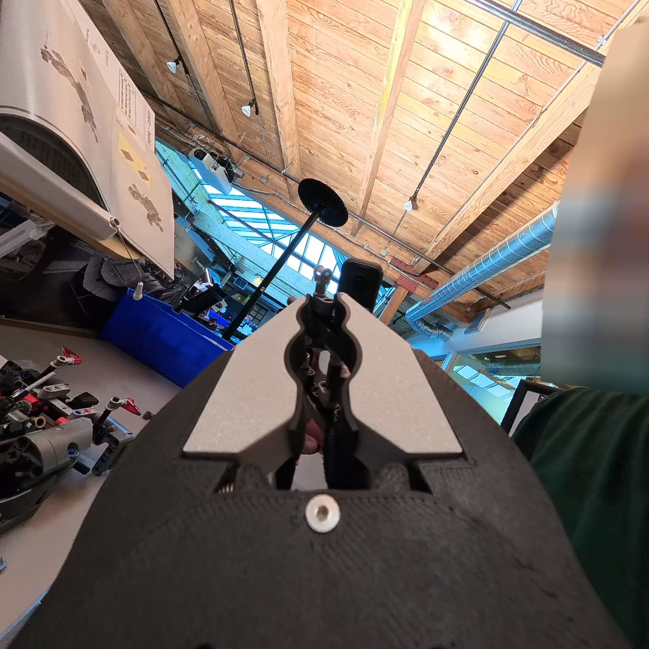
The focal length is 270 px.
Looking through the camera, the chassis located at <42, 438> is about 15.6 centimeters away.
Measured point to point, point <108, 249> and the open instruction booklet located at <88, 105> are 13.2 centimeters apart.
Along the camera's viewing axis, point <47, 111> is 20.3 centimeters out.
A straight line from point <75, 87> to the chassis located at <42, 438> would be 29.5 centimeters long.
The z-distance from the camera to the open instruction booklet located at <88, 105> is 25.9 centimeters.
Of point <580, 89> and point <75, 87>, the one nearer the lens is point <75, 87>.
